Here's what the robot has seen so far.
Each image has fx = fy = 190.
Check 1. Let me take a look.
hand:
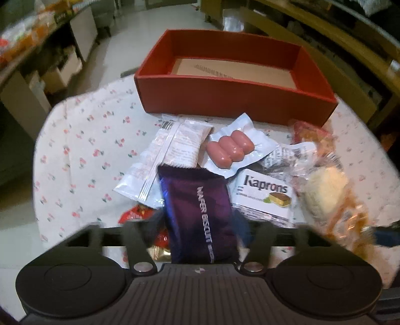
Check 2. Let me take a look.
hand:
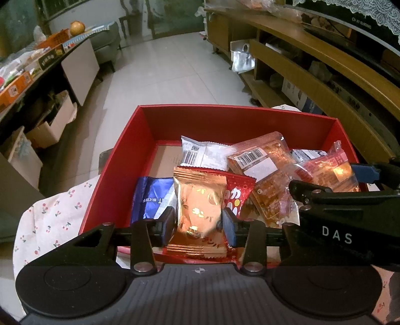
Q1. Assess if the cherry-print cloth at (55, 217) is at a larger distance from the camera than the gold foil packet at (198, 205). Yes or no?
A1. Yes.

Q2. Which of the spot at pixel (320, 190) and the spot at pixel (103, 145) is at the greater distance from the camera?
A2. The spot at pixel (103, 145).

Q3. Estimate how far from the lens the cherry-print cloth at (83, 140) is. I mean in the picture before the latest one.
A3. About 24.4 cm.

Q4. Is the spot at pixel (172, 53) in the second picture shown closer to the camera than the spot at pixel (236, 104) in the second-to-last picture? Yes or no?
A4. No.

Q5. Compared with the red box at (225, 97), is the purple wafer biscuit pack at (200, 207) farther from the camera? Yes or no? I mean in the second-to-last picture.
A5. No.

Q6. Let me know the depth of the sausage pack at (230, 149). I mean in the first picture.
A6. About 22.1 cm.

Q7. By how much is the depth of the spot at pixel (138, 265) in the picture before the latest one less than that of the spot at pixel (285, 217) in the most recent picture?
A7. 11.2 cm.

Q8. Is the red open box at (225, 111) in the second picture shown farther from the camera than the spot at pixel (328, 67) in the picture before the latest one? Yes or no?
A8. No.

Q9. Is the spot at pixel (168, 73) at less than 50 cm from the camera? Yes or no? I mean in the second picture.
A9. No.

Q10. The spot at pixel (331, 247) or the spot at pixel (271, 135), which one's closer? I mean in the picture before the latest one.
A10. The spot at pixel (331, 247).

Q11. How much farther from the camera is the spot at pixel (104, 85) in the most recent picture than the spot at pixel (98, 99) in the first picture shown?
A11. 84.0 cm.

